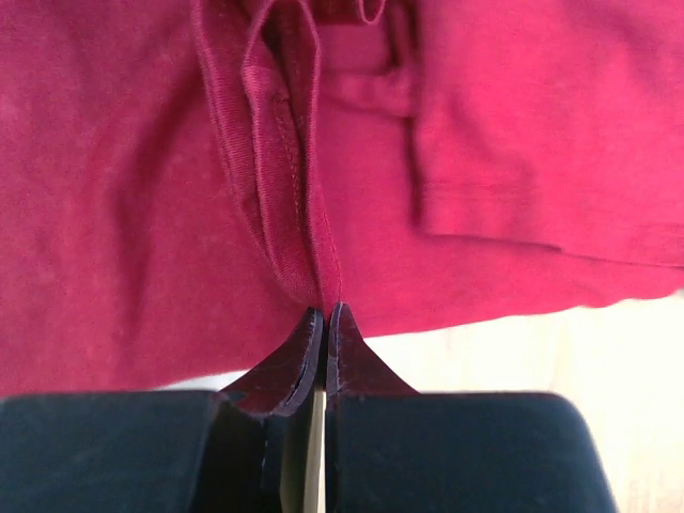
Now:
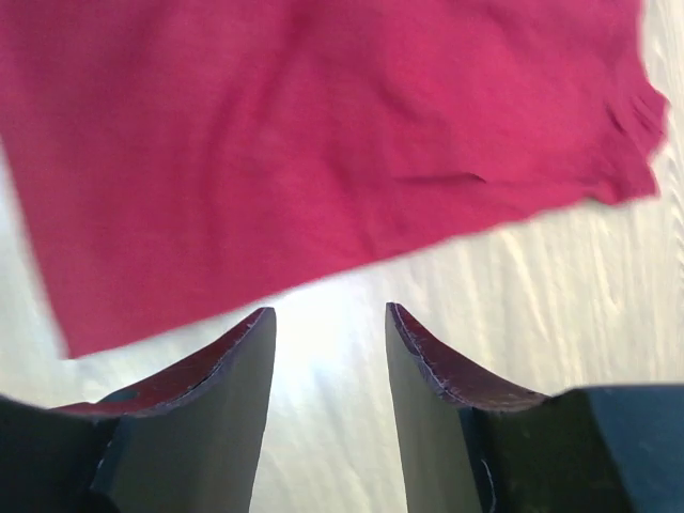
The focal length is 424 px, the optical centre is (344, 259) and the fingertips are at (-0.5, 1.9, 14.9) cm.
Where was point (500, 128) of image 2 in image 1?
[597, 186]
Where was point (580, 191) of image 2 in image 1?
[679, 282]
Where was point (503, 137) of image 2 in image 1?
[599, 198]
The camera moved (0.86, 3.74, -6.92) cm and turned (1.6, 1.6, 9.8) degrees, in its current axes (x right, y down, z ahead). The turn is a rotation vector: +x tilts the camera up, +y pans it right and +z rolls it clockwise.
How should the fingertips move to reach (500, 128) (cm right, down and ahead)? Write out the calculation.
In image 1: (597, 186)
Lens distortion: small
Corrected for the turn = (597, 186) rotated by (-1.6, -1.6, -9.8) degrees = (565, 159)
Shift in x = 565 − 500 = 65 px
Pixels from centre = 565 − 344 = 221 px
Depth = (focal length × move right − pixels from centre × move ahead) ÷ shift = (424 × 0.86 − 221 × (-6.92)) ÷ 65 = (364.64 − (-1529.32)) ÷ 65 = 1893.96 ÷ 65 = 29.1 cm
Right of the camera ≈ 10.9 cm
Down from the camera ≈ -9.1 cm
From the fingertips = (right, down, depth) − fingertips = (10.9, -9.1, 29.1) − (-0.5, 1.9, 14.9) = (11.4, -11.0, 14.2) cm
Would the fingertips close on that exact spot? no
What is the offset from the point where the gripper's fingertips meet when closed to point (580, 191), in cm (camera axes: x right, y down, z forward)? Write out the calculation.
In image 1: (679, 282)
Lens distortion: small
Corrected for the turn = (679, 282) rotated by (-1.6, -1.6, -9.8) degrees = (660, 238)
Shift in x = 660 − 580 = 80 px
Pixels from centre = 660 − 344 = 316 px
Depth = (focal length × move right − pixels from centre × move ahead) ÷ shift = (424 × 0.86 − 316 × (-6.92)) ÷ 80 = (364.64 − (-2186.72)) ÷ 80 = 2551.36 ÷ 80 = 31.9 cm
Right of the camera ≈ 18.0 cm
Down from the camera ≈ -5.2 cm
From the fingertips = (right, down, depth) − fingertips = (18.0, -5.2, 31.9) − (-0.5, 1.9, 14.9) = (18.5, -7.1, 17.0) cm
Would the fingertips close on that exact spot? no
